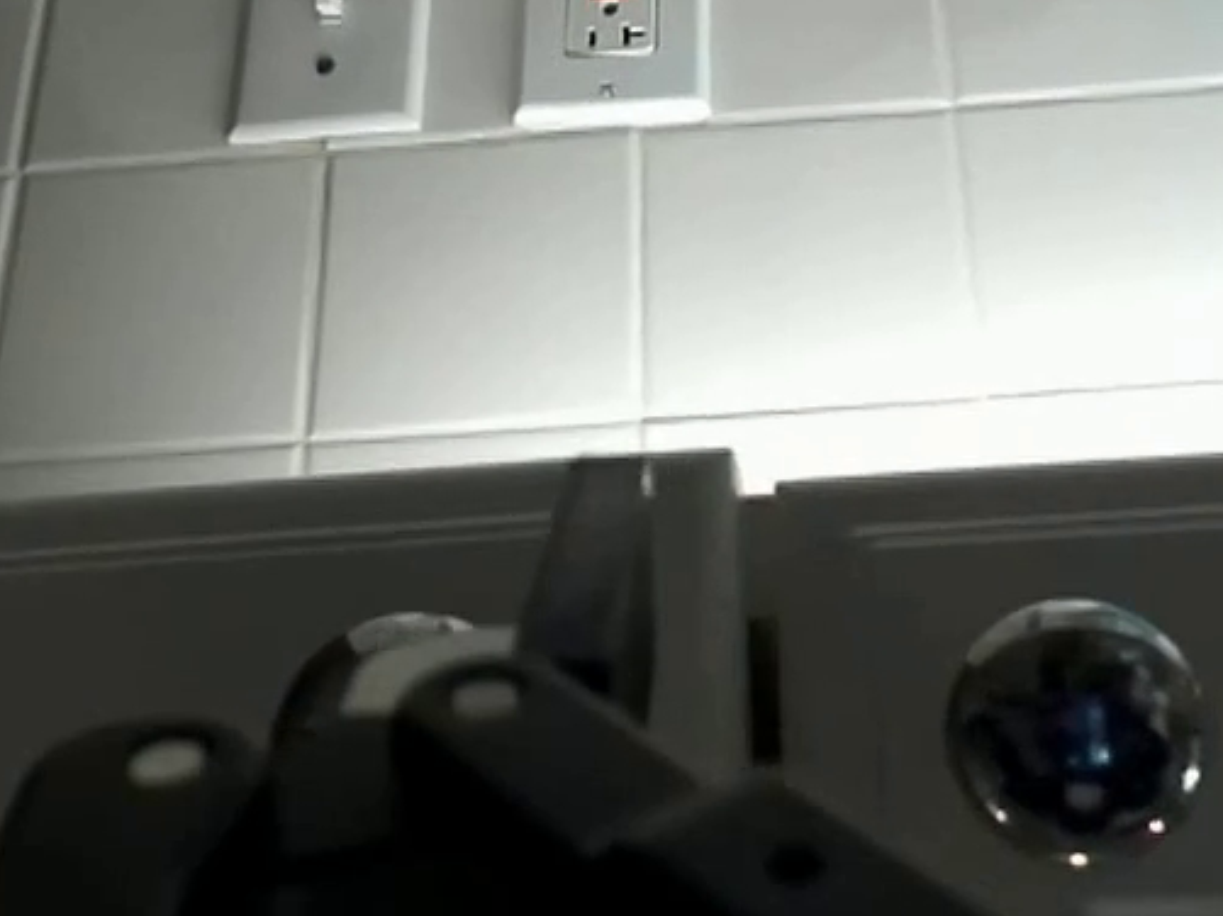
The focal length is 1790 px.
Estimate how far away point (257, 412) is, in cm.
57.5
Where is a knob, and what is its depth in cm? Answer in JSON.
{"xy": [1070, 697], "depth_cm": 20.8}
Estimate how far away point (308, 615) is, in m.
0.227
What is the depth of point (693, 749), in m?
0.213
